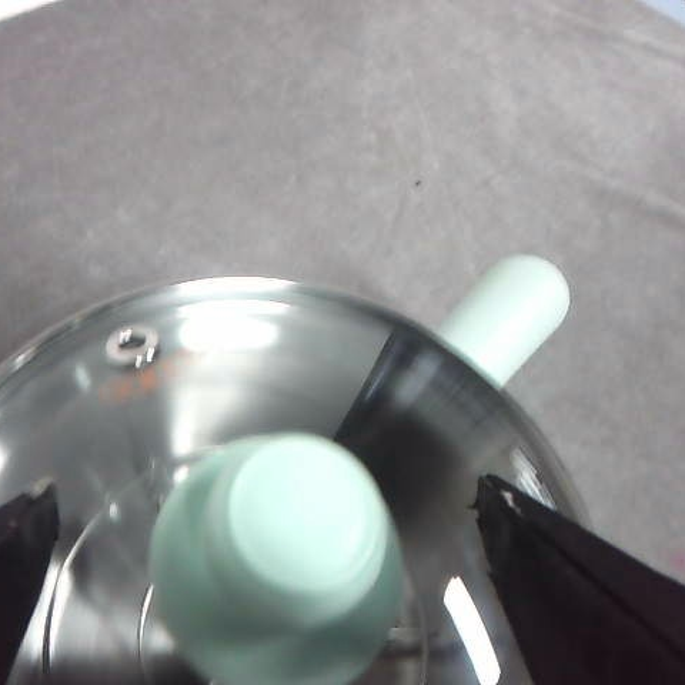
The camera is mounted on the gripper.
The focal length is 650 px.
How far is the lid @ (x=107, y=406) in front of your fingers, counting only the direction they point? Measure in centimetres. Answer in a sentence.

The forward offset of the lid @ (x=107, y=406) from the gripper's fingertips along the gripper's pointing direction is 4.3 cm.

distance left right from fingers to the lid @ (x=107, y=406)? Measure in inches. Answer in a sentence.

The side-to-side move that centers the gripper on the lid @ (x=107, y=406) is 1.6 in left.

